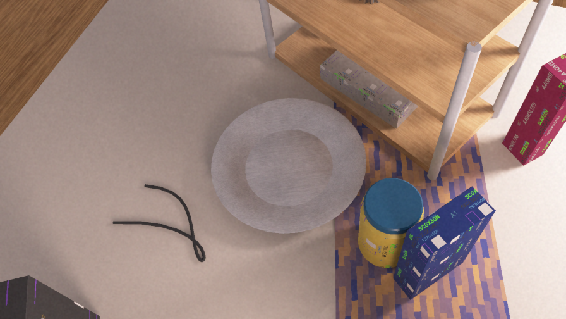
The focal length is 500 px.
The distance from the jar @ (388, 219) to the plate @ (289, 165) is 24.9 cm.
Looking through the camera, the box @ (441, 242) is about 55.4 cm away.
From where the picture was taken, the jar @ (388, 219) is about 61.9 cm away.
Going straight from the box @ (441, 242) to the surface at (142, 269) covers 45.2 cm.
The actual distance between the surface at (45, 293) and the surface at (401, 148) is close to 55.2 cm.
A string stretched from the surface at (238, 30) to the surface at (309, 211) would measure 43.0 cm.
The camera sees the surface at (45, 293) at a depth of 59.7 cm.
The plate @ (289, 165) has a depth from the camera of 82.8 cm.
